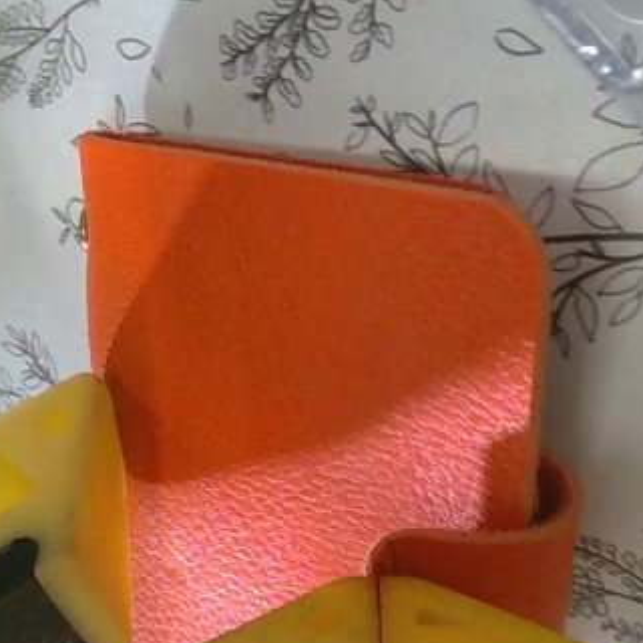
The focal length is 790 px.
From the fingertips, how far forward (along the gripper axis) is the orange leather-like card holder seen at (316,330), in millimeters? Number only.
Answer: 18
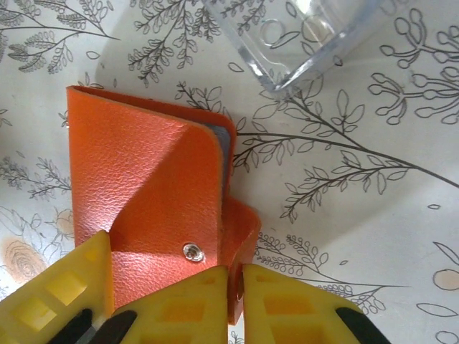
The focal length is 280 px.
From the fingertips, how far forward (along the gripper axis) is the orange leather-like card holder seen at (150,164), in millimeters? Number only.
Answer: 18
